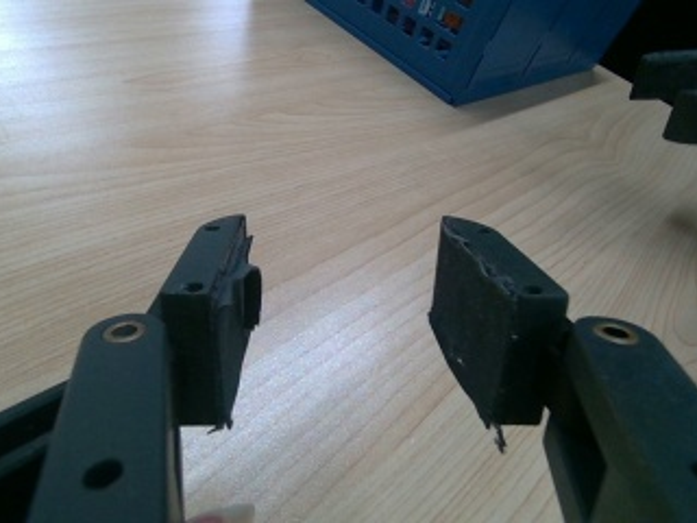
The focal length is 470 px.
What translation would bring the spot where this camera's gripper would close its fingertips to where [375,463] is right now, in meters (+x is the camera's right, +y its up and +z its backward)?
(0.012, -0.071, -0.048)

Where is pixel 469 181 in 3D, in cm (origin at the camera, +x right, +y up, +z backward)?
(7.2, 4.8, -28.9)

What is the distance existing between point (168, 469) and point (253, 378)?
0.114 m

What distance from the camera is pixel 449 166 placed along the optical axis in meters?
0.295

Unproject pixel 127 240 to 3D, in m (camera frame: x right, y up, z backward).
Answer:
(-0.089, 0.008, -0.185)

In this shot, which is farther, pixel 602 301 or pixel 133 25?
pixel 133 25

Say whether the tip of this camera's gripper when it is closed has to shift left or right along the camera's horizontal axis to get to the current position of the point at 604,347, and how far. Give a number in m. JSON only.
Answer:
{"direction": "right", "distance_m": 0.040}

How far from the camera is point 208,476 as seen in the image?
13.7 cm

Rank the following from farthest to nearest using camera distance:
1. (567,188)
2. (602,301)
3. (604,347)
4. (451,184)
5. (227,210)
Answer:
(567,188) → (451,184) → (602,301) → (227,210) → (604,347)

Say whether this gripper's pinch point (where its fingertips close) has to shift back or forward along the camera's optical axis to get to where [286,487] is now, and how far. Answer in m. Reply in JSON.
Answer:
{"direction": "forward", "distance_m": 0.035}

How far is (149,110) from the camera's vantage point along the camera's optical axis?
0.802ft

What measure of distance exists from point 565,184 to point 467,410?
0.667 feet

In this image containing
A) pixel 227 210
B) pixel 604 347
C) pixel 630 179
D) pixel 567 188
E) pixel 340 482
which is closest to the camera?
pixel 604 347

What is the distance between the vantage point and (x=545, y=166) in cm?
33.0

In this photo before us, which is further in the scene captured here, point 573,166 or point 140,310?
point 573,166

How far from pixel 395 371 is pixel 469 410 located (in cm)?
3.1

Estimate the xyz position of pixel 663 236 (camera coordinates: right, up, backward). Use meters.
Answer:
(0.198, 0.016, -0.312)

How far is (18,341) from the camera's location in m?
0.145

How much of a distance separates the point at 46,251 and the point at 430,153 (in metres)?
0.218

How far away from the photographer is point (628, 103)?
463mm

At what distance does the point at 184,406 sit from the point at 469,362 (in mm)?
54

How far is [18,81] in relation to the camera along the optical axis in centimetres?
22.9

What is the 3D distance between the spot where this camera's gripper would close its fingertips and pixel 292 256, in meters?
0.101

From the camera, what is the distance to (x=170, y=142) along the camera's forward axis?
0.761 ft

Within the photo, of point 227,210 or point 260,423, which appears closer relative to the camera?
point 260,423

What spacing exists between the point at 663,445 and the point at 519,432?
13.7 centimetres

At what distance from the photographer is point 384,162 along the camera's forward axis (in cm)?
27.6
